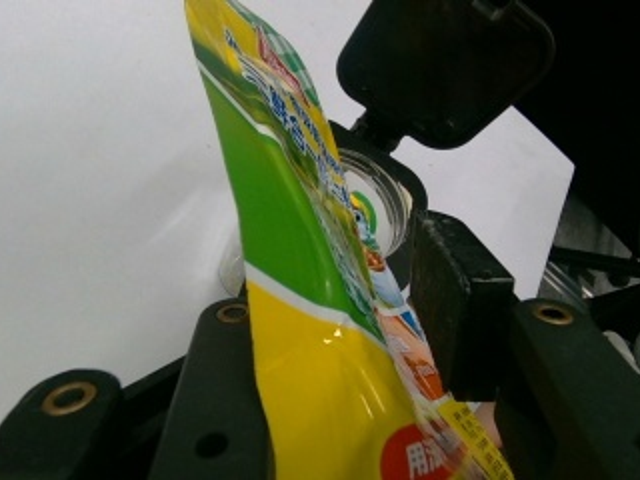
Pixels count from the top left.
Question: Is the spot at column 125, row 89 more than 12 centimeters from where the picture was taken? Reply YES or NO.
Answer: YES

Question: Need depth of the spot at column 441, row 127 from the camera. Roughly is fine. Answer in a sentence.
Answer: That's 21 centimeters.

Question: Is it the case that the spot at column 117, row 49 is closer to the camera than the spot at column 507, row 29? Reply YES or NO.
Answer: NO

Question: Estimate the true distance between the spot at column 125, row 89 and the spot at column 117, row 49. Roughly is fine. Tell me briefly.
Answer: Just about 3 centimeters.

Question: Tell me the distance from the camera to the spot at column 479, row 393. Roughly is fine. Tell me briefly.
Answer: 8 centimeters from the camera.

